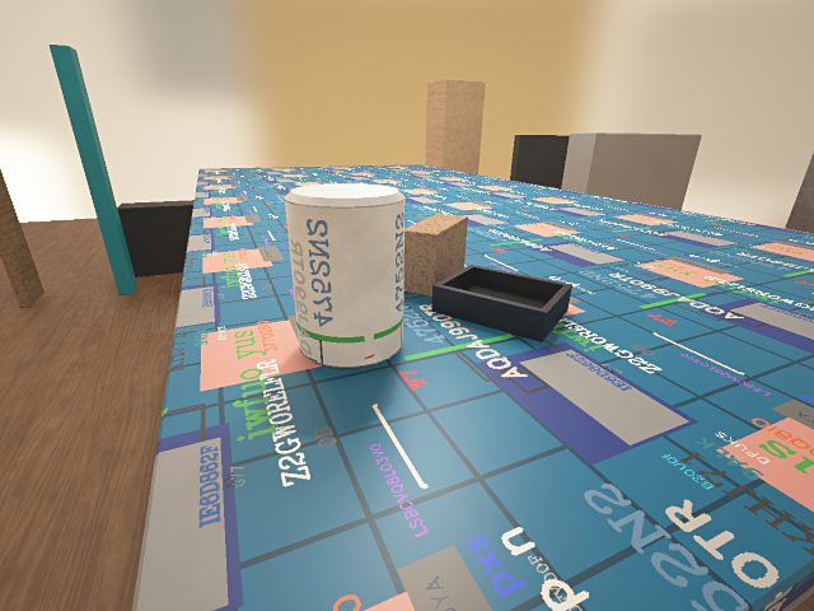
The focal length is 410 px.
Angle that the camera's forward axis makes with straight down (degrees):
67 deg
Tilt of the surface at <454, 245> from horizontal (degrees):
90 deg
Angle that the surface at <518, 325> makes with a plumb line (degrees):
0 deg
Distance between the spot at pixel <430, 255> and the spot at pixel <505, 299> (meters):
0.08 meters
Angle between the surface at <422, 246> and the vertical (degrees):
0 deg
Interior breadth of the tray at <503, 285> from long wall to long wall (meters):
0.06 meters
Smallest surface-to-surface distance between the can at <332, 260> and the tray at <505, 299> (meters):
0.05 meters
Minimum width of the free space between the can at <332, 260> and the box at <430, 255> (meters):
0.08 meters
